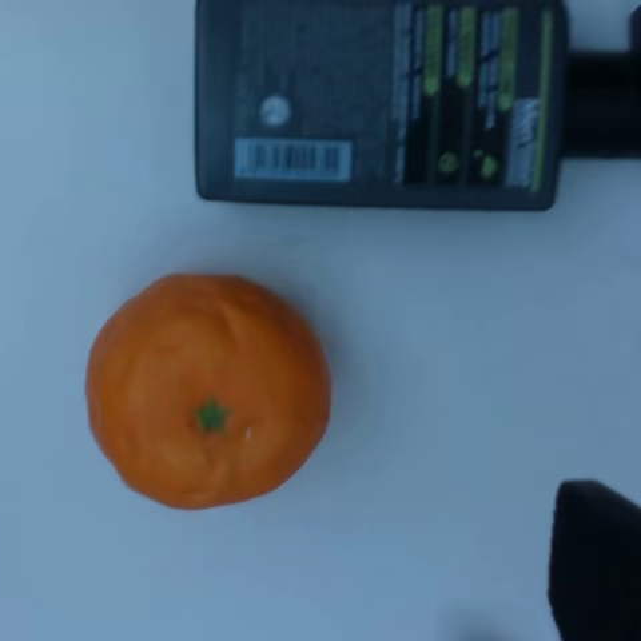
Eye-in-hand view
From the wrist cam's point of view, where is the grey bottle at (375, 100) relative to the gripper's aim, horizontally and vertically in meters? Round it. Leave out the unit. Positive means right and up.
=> 0.04, 0.05
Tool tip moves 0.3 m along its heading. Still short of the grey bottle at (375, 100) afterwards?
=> nope
